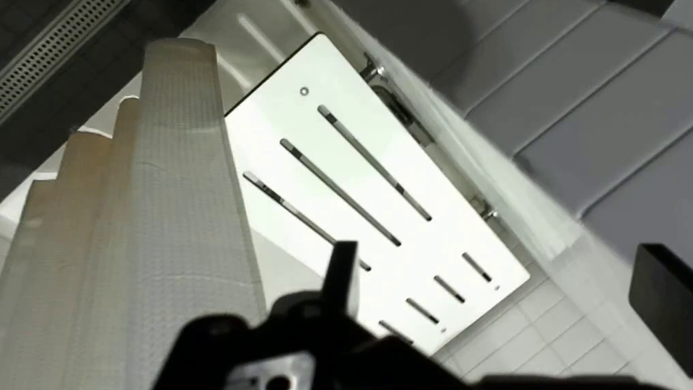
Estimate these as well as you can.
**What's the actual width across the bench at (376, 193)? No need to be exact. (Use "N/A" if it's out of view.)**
Edge to edge, the bench at (376, 193) spans 34 cm.

